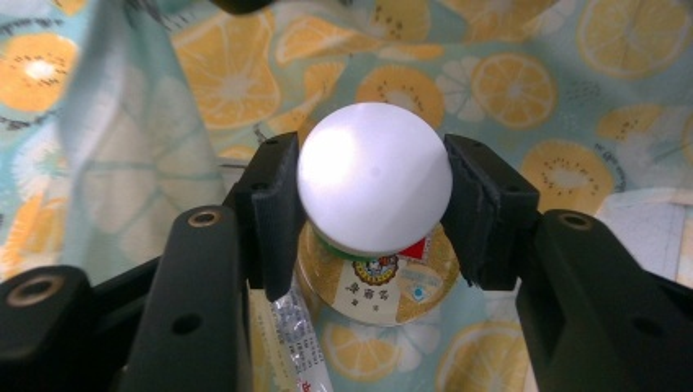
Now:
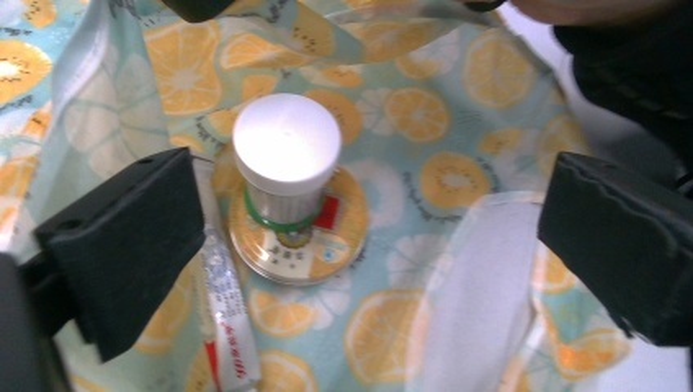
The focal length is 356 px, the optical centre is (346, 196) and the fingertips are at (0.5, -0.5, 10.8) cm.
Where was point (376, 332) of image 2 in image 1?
[474, 376]
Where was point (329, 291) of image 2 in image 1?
[416, 325]
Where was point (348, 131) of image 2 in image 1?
[429, 118]
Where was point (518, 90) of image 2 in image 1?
[666, 53]
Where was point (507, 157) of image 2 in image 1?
[637, 143]
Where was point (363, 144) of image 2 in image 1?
[448, 135]
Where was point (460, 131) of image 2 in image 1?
[570, 110]
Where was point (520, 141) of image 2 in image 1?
[659, 122]
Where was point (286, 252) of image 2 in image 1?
[368, 290]
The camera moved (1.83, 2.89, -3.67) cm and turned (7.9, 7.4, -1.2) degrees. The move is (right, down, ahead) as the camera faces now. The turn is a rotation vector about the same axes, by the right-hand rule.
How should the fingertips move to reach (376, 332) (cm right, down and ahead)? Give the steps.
In image 1: (474, 376)
Lens distortion: small
Without the rotation = (474, 376) rotated by (-7.9, -7.4, 1.2) degrees = (428, 436)
Disparity in y = 436 - 332 = 104 px
Pixels from centre = 436 - 196 = 240 px
Depth = (focal length * move down - pixels from centre * move ahead) / disparity = (356 * 2.89 - 240 * (-3.67)) / 104 = (1028.84 - (-880.8)) / 104 = 1909.64 / 104 = 18.4 cm
Right of the camera = (x - centre x) * depth / focal length = (376 - 346) * 18.4 / 356 = 1.6 cm
Down from the camera = (y - centre y) * depth / focal length = (332 - 196) * 18.4 / 356 = 7.0 cm
Offset = (right, down, depth) - fingertips = (1.6, 7.0, 18.4) - (0.5, -0.5, 10.8) = (1.1, 7.5, 7.6) cm
Would closing now pinch that exact spot? no
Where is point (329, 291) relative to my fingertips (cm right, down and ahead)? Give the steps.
In image 1: (416, 325)
Lens distortion: small
Without the rotation = (416, 325) rotated by (-7.9, -7.4, 1.2) degrees = (369, 382)
Disparity in y = 382 - 291 = 91 px
Pixels from centre = 382 - 196 = 186 px
Depth = (focal length * move down - pixels from centre * move ahead) / disparity = (356 * 2.89 - 186 * (-3.67)) / 91 = (1028.84 - (-682.62)) / 91 = 1711.46 / 91 = 18.8 cm
Right of the camera = (x - centre x) * depth / focal length = (329 - 346) * 18.8 / 356 = -0.9 cm
Down from the camera = (y - centre y) * depth / focal length = (291 - 196) * 18.8 / 356 = 5.0 cm
Offset = (right, down, depth) - fingertips = (-0.9, 5.0, 18.8) - (0.5, -0.5, 10.8) = (-1.4, 5.5, 8.0) cm
Would closing now pinch that exact spot? no
